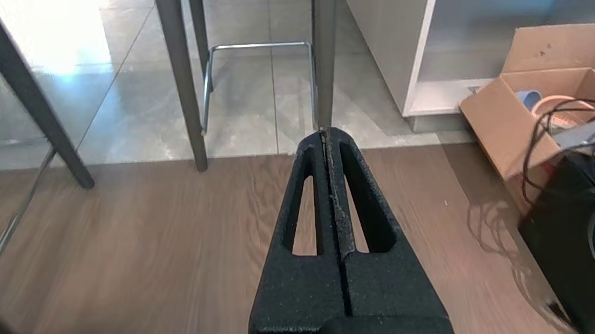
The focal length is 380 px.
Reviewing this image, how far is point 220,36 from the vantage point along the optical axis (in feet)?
5.585

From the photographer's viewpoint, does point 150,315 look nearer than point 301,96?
Yes

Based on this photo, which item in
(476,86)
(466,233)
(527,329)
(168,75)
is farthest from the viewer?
(168,75)

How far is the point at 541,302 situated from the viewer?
0.802m

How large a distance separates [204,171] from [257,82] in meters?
0.490

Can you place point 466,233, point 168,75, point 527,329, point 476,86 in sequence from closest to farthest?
point 527,329
point 466,233
point 476,86
point 168,75

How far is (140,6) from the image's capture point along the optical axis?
197.3 centimetres

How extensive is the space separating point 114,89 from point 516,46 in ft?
4.360

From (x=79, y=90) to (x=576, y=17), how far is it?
171.3 centimetres

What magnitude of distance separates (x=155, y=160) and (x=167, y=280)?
1.352 feet

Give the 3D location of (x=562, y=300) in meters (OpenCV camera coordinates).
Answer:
(0.556, 0.279, 0.796)

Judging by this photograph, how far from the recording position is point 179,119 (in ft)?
4.130

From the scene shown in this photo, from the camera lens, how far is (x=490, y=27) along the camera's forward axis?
1.290m

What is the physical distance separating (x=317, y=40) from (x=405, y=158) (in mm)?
463

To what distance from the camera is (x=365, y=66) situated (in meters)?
1.495

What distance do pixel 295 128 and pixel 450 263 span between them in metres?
0.615

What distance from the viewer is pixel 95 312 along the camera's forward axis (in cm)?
79.3

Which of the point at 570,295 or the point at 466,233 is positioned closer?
the point at 570,295

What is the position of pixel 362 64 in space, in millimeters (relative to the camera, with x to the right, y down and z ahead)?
(258, -414, 1503)

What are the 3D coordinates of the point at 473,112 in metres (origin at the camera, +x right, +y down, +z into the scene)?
(0.474, -0.147, 1.012)

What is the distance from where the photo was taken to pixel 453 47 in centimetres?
133.3

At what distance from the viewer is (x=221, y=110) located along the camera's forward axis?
50.84 inches

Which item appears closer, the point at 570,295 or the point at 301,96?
the point at 570,295
